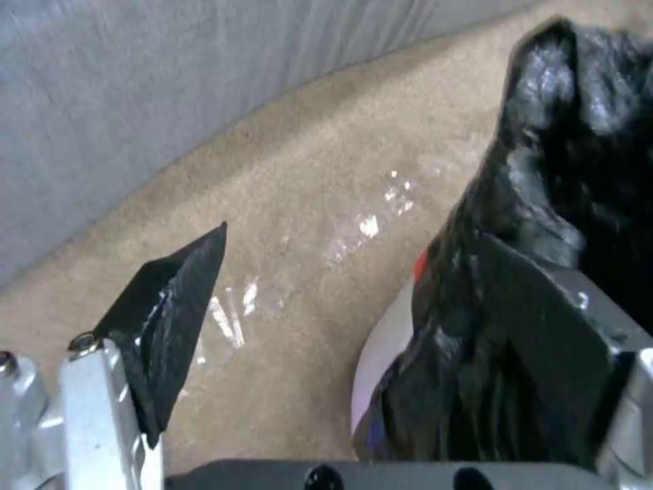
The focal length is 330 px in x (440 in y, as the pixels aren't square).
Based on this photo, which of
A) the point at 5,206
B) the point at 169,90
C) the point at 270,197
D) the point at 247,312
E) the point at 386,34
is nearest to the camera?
the point at 5,206

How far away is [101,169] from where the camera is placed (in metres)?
0.300

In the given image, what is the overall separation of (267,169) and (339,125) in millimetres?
123

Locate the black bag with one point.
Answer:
[579, 169]

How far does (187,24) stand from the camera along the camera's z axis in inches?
11.43

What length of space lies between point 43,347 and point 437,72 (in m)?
0.613

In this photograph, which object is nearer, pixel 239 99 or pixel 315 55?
pixel 239 99

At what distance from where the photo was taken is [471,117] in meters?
0.564

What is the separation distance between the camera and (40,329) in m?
0.302

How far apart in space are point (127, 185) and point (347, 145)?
0.908ft

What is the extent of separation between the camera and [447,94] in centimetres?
57.0

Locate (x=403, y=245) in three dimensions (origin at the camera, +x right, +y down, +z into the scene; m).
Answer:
(0.101, 0.001, 0.437)

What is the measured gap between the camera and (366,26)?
1.565 feet

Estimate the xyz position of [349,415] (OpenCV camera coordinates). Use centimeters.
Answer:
(2.4, 13.4, 34.6)

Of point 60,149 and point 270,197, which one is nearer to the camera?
point 60,149

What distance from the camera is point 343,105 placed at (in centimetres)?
49.7

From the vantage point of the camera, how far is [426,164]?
49.9 centimetres

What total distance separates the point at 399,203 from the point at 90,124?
353 millimetres
